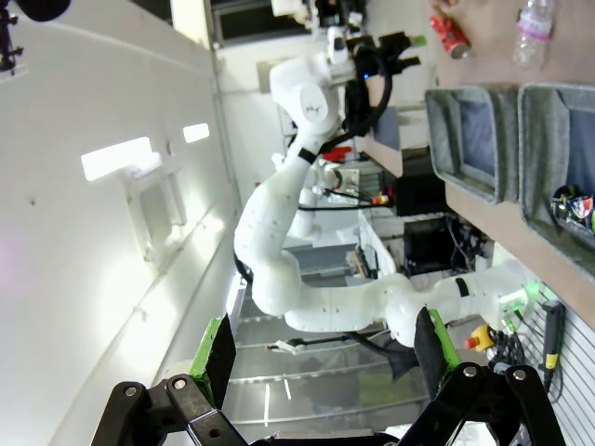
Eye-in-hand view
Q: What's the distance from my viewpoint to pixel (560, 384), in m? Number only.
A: 0.571
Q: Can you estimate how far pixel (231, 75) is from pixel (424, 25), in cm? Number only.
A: 395.8
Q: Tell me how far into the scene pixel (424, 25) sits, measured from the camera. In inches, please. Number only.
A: 95.4
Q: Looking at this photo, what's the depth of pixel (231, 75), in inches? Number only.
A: 218.4
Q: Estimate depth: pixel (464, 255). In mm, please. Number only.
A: 2551
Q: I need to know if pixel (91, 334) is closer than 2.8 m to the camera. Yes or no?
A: yes
